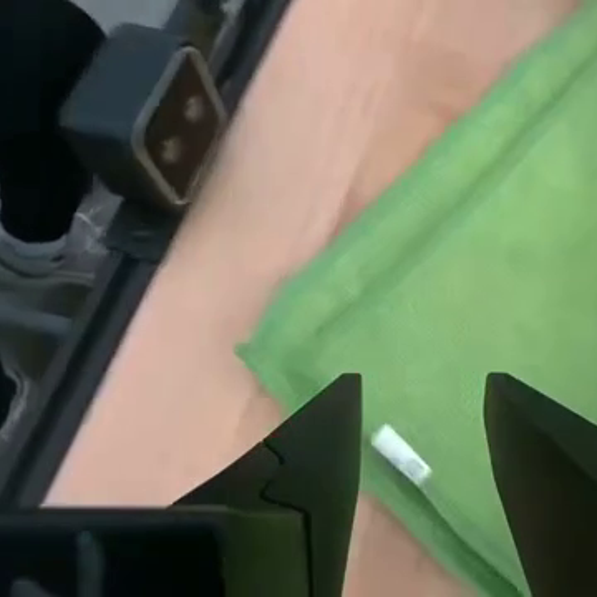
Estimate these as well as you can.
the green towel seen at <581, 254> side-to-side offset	7 centimetres to the right.
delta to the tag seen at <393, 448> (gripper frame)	1 centimetre to the left, then 5 centimetres down, then 6 centimetres forward.
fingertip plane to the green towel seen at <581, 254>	11 centimetres.
